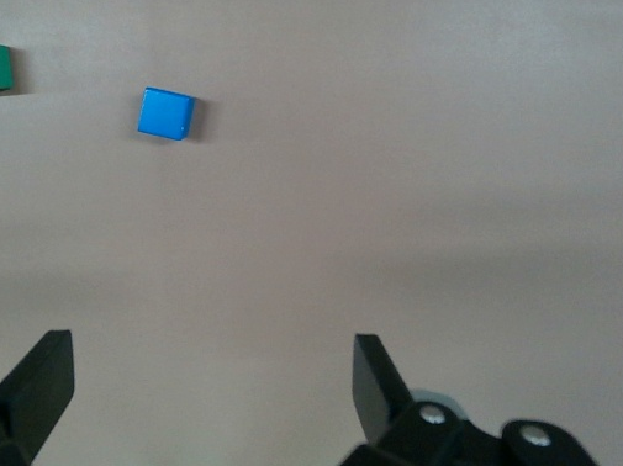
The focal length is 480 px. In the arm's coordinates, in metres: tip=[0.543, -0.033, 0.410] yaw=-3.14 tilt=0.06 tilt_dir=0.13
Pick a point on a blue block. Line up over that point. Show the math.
Blue block: pixel (165, 115)
Spot straight below the gripper: (258, 179)
Offset right in the image: about -0.099 m
Offset up in the image: about 0.077 m
Image right, in the arm's axes = (cos(yaw), sin(yaw)) = (cos(-3.14), sin(-3.14)) = (-1.000, -0.002)
Image up, in the arm's axes = (-sin(yaw), cos(yaw)) = (0.002, -1.000)
Move = offset right * image right + offset up * image up = -0.099 * (-1.000, -0.002) + 0.077 * (0.002, -1.000) = (0.099, -0.077) m
New position = tip + move = (0.543, -0.033) + (0.099, -0.077) = (0.642, -0.110) m
Distance to move = sqrt(0.099^2 + (-0.077)^2) = 0.125 m
Lined up to begin with (within 0.02 m)? 0.125 >= 0.02, so no
